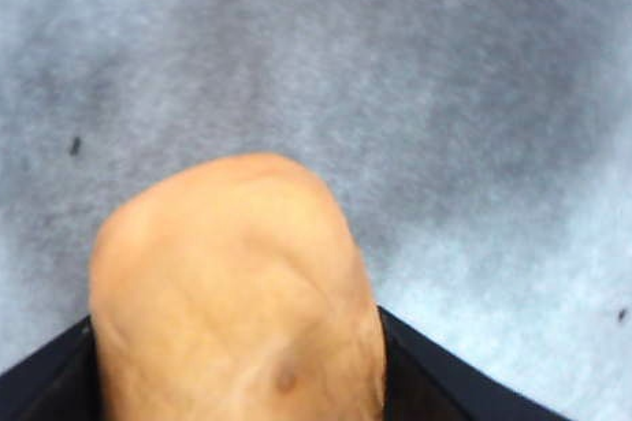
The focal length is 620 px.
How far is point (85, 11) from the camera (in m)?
0.141
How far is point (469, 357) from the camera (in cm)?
17.1
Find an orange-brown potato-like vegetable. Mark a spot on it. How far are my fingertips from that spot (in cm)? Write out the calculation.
Where the fingertips would meet: at (238, 328), depth ≈ 13.3 cm
Orange-brown potato-like vegetable: at (238, 335), depth ≈ 9.7 cm
Ahead = object depth - fingertip depth = 9.7 - 13.3 = -3.6 cm
Right of the fingertips ≈ 0.0 cm
Down from the fingertips ≈ -0.6 cm
Distance = sqrt(ahead^2 + right^2 + down^2) = sqrt((-3.6)^2 + 0.0^2 + (-0.6)^2) = 3.6 cm
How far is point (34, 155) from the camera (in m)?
0.148
